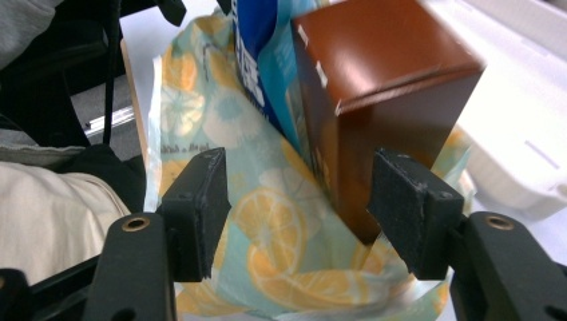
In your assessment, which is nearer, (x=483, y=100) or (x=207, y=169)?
(x=207, y=169)

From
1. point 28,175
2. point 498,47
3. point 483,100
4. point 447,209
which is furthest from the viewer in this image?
point 498,47

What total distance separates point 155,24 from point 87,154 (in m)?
0.245

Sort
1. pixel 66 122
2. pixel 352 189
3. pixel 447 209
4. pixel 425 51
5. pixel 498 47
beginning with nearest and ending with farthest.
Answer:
pixel 447 209, pixel 425 51, pixel 352 189, pixel 498 47, pixel 66 122

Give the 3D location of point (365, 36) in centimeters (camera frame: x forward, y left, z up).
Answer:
(10.1, -2.9, 4.3)

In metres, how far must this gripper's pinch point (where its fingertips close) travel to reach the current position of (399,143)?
0.036

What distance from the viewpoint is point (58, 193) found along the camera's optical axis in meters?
0.280

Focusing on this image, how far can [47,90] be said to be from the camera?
0.426 m

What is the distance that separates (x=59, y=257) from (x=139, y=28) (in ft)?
1.312

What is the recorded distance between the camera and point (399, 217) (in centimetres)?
8.6

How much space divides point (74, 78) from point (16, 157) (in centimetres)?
107.2

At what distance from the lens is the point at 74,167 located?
0.397 meters

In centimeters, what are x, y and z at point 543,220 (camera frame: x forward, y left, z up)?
(24.0, -21.7, -5.0)

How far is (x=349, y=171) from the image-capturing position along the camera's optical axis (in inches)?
4.23

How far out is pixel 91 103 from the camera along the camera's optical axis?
133.2 cm

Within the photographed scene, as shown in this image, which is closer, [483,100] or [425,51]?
[425,51]

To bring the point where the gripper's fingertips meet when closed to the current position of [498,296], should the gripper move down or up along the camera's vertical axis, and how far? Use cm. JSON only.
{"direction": "down", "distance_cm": 1.8}

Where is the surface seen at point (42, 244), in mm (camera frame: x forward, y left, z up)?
(237, 198, -69)

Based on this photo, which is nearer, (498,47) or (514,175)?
(514,175)

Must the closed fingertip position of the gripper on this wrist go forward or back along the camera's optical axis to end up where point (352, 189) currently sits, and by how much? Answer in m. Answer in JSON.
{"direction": "forward", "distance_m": 0.019}

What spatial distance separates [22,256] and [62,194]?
7.1cm

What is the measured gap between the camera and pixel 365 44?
0.324 feet

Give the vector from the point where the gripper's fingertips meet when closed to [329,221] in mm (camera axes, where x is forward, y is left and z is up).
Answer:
(54, -18, -28)

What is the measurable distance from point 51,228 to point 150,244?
25.7 centimetres

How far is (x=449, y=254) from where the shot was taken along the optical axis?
0.242 ft

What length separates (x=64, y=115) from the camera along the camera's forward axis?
18.54 inches
